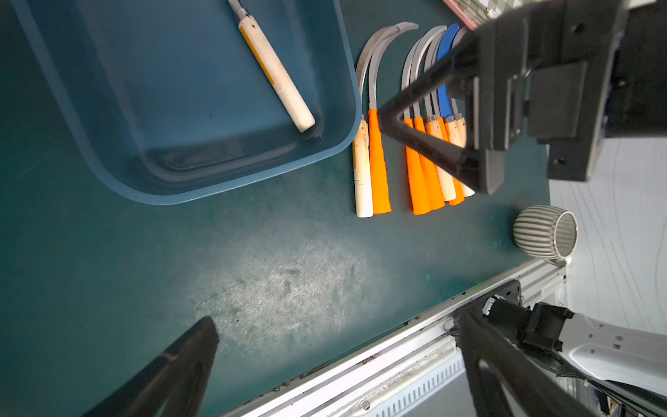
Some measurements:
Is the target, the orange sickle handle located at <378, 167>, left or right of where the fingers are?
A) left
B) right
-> B
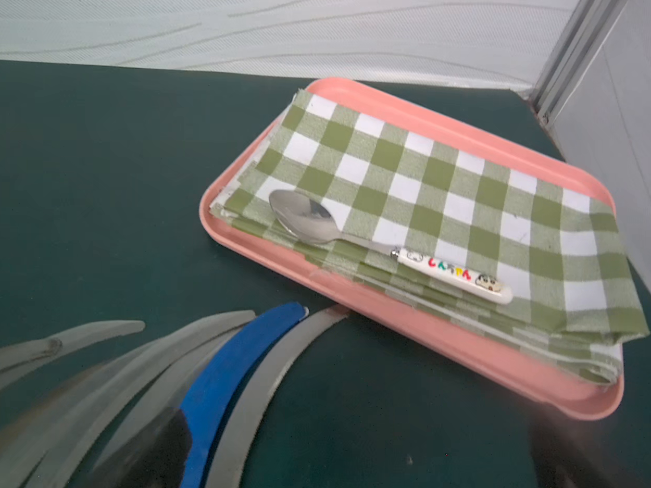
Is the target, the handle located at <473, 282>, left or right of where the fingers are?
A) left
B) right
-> B
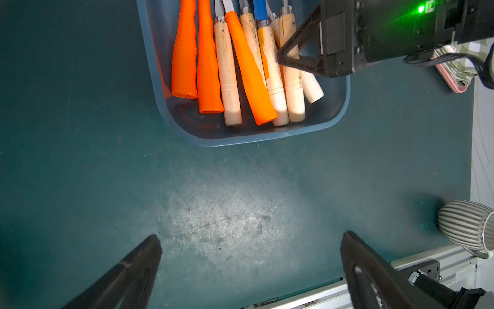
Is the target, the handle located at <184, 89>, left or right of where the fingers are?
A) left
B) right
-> A
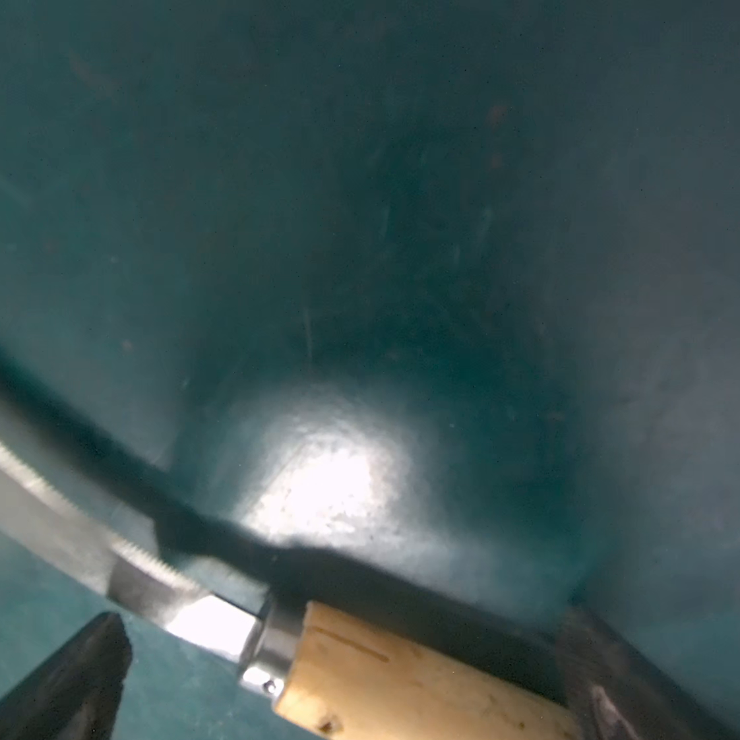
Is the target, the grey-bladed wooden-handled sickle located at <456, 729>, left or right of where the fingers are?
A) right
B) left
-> A
